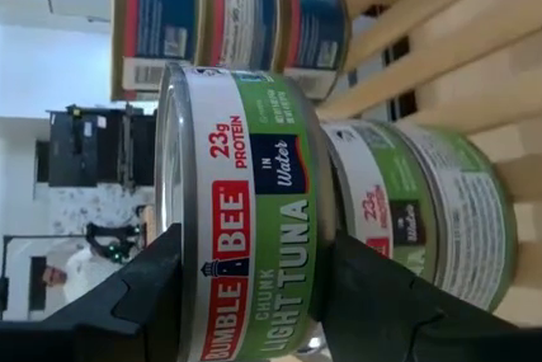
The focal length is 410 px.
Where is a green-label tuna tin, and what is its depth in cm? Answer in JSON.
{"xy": [245, 189], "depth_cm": 8.4}
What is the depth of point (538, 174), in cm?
13.1
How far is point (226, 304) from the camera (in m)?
0.085
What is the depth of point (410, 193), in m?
0.124
